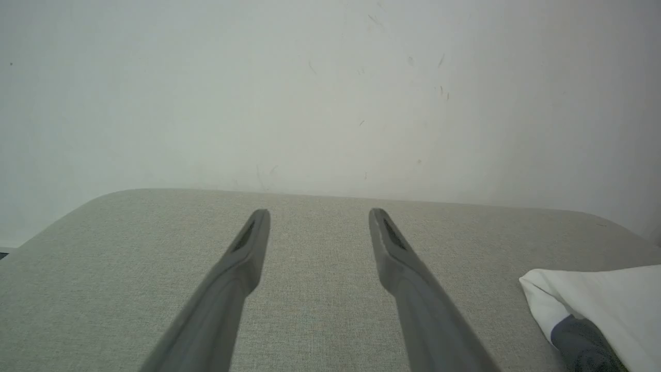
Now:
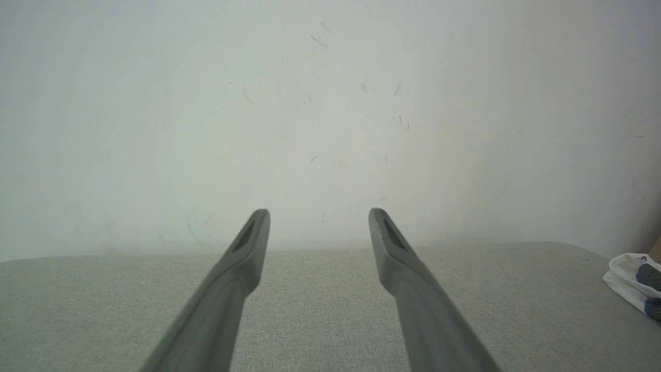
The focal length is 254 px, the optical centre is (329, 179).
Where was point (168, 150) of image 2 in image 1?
[246, 111]
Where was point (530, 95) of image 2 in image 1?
[569, 72]
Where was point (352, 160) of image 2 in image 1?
[394, 126]
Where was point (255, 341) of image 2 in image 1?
[323, 240]
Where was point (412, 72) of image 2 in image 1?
[455, 47]
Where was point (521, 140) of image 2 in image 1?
[556, 115]
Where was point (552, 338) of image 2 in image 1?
[548, 264]
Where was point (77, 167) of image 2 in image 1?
[178, 122]
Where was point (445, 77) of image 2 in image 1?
[485, 53]
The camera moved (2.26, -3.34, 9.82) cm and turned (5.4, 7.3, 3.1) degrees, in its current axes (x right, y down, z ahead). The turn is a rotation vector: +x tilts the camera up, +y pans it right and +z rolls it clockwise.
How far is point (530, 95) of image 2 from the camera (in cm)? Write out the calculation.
Same point in image 1: (569, 72)
Lens distortion: too large to triangulate
Estimated depth ≈ 50.8 cm
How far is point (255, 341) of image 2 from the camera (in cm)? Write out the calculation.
Same point in image 1: (323, 240)
Lens distortion: small
Corrected for the turn = (323, 240) rotated by (-5.4, -7.3, -3.1) degrees = (294, 268)
Shift in y = 268 - 341 = -73 px
Pixels from centre = 268 - 179 = 89 px
Depth = (focal length * move down - pixels from centre * move ahead) / shift = (254 * (-3.34) - 89 * 9.82) / (-73) = (-848.36 - 873.98) / (-73) = -1722.34 / (-73) = 23.6 cm
